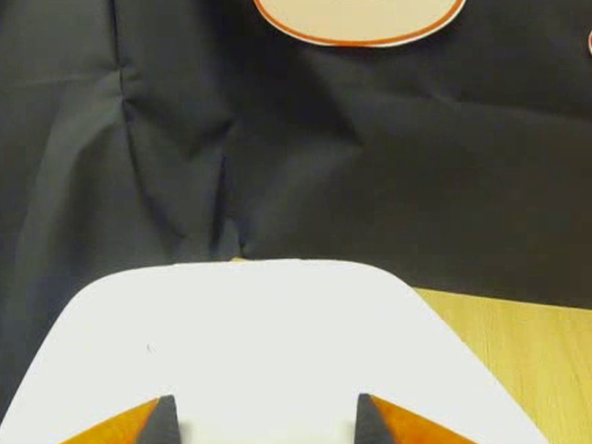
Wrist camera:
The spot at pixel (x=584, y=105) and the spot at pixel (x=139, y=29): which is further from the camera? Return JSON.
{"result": "spot at pixel (x=139, y=29)"}
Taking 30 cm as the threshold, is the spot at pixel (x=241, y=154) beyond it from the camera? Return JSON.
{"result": true}
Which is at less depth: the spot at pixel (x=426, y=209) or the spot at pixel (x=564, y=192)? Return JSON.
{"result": "spot at pixel (x=564, y=192)"}
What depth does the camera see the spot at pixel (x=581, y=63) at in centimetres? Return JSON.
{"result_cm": 25.3}
